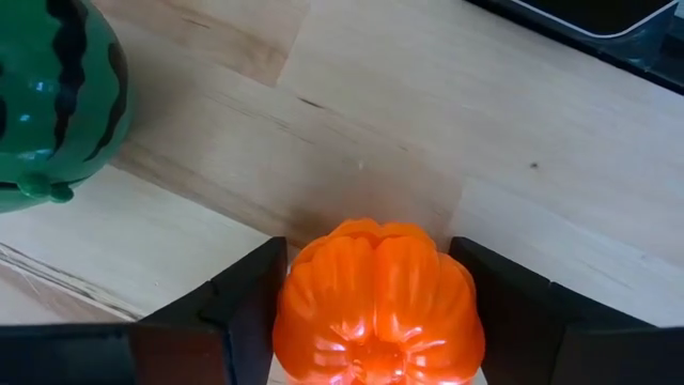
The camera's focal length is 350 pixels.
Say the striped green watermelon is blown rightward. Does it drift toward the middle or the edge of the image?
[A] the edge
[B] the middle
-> B
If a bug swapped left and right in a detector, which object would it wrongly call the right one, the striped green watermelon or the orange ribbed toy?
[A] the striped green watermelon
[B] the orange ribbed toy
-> A
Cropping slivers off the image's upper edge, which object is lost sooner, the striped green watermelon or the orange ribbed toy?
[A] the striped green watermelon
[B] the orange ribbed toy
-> A
